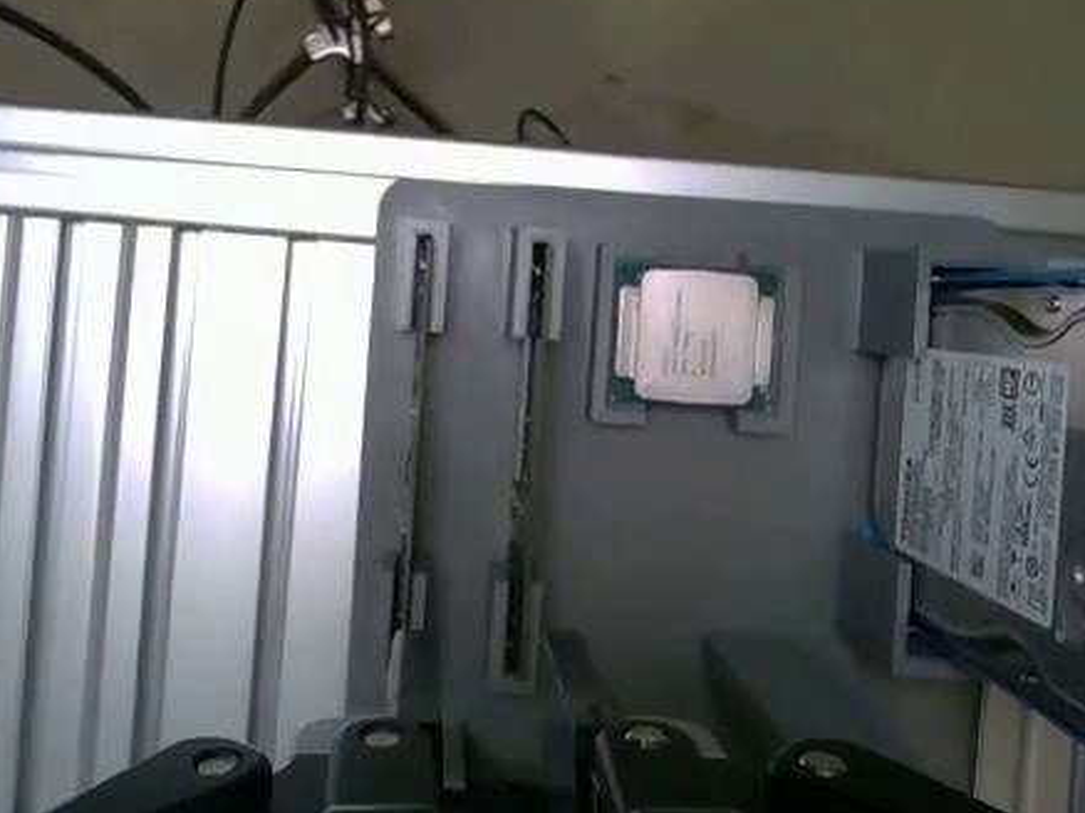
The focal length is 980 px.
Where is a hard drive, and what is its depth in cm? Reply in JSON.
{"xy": [1083, 623], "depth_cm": 21.1}
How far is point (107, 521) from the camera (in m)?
0.336
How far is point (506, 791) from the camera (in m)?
0.288
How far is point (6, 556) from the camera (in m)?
0.336
